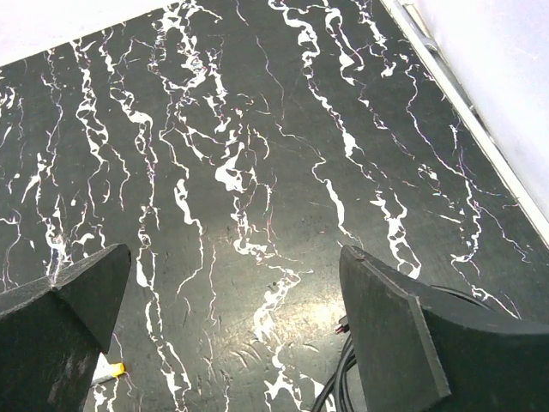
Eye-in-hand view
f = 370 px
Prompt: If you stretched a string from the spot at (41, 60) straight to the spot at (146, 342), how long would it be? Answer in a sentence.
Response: The Euclidean distance from the spot at (41, 60) to the spot at (146, 342) measures 0.414 m.

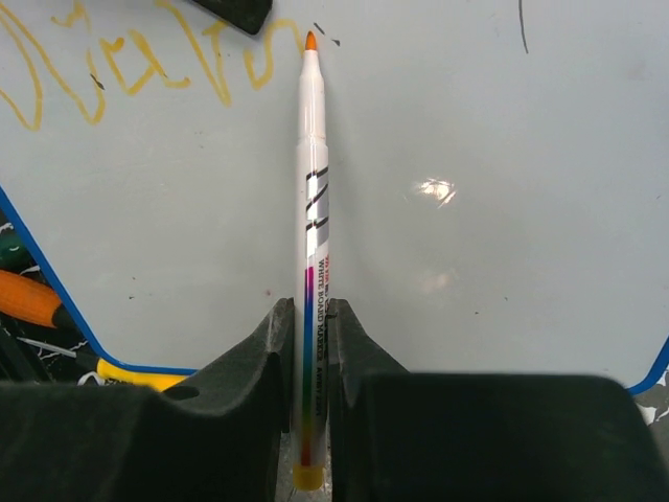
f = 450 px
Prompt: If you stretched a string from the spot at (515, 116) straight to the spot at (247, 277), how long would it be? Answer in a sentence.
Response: The Euclidean distance from the spot at (515, 116) to the spot at (247, 277) measures 0.128 m.

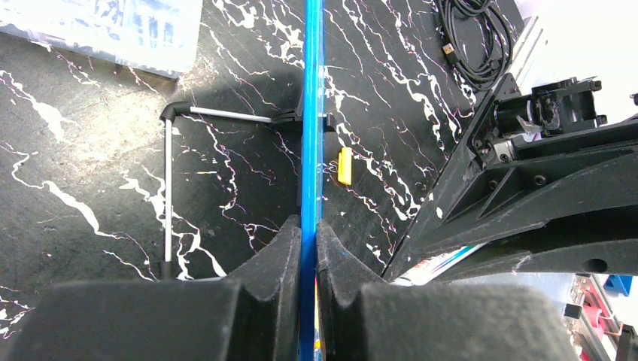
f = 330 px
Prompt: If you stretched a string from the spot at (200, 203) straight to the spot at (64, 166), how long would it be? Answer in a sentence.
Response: The Euclidean distance from the spot at (200, 203) to the spot at (64, 166) measures 0.102 m.

